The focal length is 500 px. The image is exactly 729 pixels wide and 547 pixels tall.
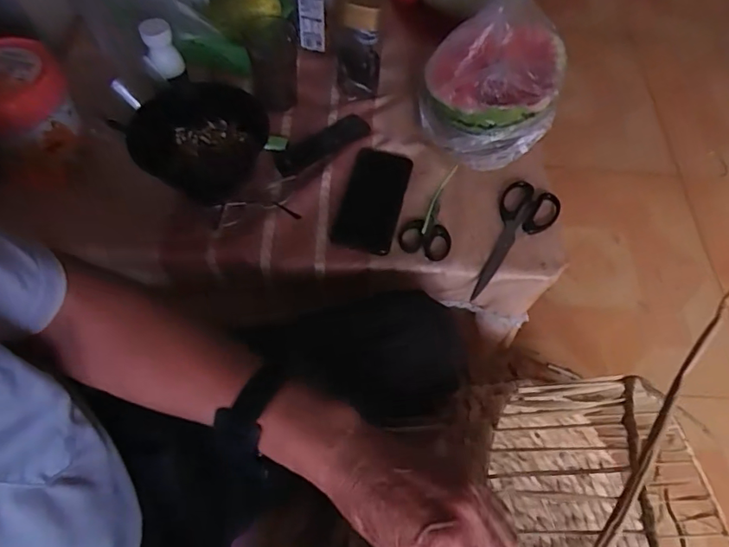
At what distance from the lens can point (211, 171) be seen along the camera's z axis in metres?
0.654

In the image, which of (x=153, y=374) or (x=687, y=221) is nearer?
(x=153, y=374)

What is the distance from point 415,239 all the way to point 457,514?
1.211ft

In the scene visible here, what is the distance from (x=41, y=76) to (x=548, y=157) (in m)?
1.068

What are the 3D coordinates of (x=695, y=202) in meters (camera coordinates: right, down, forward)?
(0.828, -0.176, 1.254)

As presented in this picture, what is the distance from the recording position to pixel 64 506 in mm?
321

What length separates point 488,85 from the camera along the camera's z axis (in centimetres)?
57.6

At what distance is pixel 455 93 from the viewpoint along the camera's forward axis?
24.46 inches

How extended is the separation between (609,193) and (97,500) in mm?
1248

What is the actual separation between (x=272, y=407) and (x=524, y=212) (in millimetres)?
443

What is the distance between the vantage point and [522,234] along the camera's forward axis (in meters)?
0.646

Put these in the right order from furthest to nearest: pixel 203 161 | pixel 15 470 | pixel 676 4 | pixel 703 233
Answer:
pixel 676 4, pixel 703 233, pixel 203 161, pixel 15 470

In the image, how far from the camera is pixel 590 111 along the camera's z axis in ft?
4.320

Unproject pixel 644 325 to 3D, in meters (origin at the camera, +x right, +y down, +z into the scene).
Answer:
(0.614, 0.115, 1.098)

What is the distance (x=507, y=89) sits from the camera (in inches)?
23.35

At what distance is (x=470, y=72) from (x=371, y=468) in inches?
19.01

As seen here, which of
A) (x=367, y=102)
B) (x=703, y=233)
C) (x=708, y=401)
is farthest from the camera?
(x=703, y=233)

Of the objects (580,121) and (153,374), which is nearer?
(153,374)

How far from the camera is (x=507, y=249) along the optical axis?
633mm

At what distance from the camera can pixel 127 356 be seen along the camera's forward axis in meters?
0.363

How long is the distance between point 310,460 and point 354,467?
3.2cm

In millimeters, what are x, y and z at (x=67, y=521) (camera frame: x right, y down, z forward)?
(-190, 159, 322)

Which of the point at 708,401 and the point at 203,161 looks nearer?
the point at 203,161
